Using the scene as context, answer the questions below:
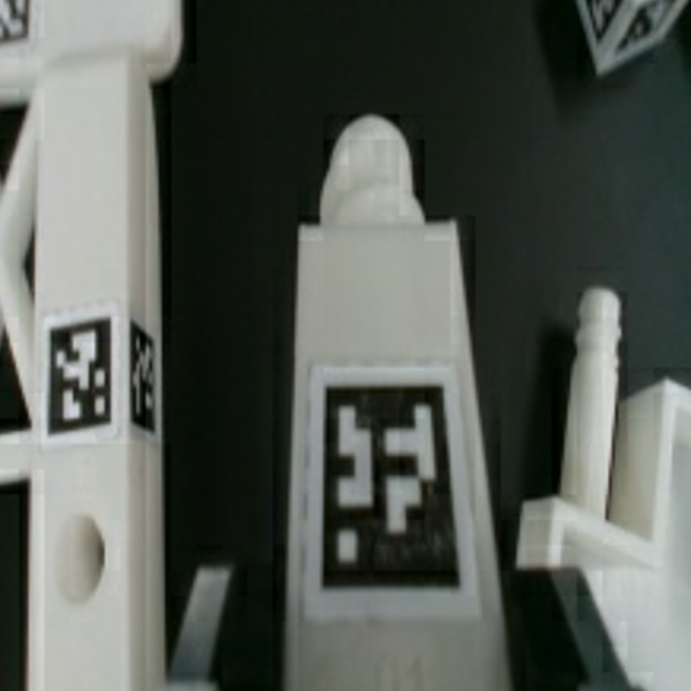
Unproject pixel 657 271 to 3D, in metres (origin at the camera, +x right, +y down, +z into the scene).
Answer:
(0.122, -0.016, 0.194)

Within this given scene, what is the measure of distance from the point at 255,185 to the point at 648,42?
0.162 metres

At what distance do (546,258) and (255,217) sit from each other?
0.377 feet

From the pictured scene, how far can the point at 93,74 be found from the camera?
17.3cm

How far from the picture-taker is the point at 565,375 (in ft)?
0.621

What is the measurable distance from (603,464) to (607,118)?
0.275ft

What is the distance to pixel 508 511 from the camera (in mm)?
184

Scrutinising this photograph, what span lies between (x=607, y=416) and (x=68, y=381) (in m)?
0.176

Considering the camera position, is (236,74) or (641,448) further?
(236,74)

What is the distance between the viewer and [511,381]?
0.189 m

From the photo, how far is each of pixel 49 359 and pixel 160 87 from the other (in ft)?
0.254

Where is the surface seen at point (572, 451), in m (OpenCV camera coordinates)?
(0.077, 0.020, 0.170)

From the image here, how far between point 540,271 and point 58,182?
0.571ft

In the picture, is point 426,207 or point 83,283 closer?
point 83,283

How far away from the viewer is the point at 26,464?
166 mm

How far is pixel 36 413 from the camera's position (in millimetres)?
160

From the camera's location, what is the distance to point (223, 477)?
0.186 meters

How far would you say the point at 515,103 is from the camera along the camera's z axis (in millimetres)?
203

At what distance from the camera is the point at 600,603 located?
179mm

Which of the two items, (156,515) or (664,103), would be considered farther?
(664,103)

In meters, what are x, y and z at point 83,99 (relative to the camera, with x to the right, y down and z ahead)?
(-0.089, -0.047, 0.172)
